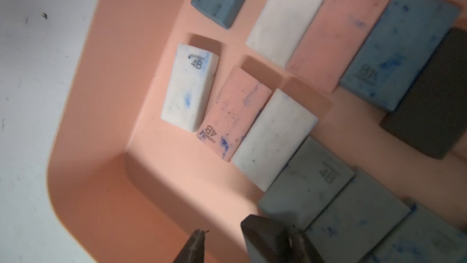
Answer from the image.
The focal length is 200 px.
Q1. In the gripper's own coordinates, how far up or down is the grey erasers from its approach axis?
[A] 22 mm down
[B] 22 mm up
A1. [B]

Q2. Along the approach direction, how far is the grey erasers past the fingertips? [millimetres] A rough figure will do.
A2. 12 mm

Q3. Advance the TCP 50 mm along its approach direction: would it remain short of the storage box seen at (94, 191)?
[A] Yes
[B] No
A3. [B]

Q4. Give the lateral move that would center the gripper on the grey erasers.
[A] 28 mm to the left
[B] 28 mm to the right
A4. [B]

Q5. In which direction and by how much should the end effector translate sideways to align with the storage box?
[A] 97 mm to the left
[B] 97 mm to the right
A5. [A]

